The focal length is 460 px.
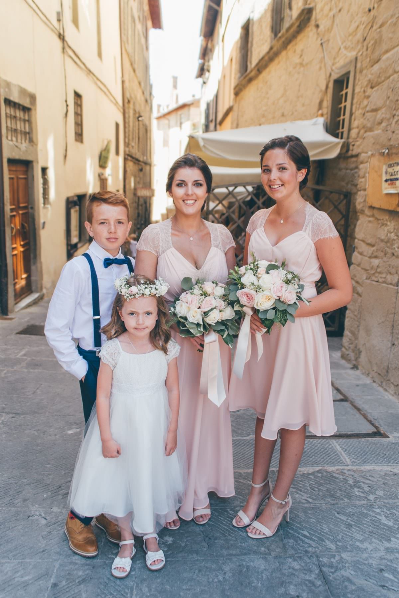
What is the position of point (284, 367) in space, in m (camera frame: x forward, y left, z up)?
(2.32, -0.43, -0.35)

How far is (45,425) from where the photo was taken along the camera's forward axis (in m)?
3.48

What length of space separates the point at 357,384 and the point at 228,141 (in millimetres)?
3540

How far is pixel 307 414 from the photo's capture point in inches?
92.7

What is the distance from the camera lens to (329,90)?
21.4ft

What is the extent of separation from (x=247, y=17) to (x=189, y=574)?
14106mm

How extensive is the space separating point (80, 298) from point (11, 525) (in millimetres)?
1245

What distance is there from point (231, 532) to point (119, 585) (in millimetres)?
640

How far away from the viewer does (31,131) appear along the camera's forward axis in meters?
7.51

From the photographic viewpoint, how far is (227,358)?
2502 millimetres

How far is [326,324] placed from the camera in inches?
264

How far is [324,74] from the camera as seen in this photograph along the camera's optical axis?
671 cm

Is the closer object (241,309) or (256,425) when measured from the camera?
(241,309)

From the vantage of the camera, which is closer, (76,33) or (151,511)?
(151,511)

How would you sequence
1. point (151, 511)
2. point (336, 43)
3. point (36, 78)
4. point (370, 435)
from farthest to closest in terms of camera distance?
point (36, 78) → point (336, 43) → point (370, 435) → point (151, 511)

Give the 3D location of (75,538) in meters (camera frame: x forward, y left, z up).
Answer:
(2.19, 0.59, -1.15)

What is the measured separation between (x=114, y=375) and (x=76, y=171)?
9.50 metres

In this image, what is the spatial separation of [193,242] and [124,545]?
1508mm

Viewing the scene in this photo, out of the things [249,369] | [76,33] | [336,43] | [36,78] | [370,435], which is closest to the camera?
[249,369]

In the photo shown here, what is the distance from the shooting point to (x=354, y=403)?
4094 millimetres

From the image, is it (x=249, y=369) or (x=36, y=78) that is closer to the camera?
(x=249, y=369)

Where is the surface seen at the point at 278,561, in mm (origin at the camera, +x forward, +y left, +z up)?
(2166, -377, -1247)

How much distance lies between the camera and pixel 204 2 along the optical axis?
2052cm
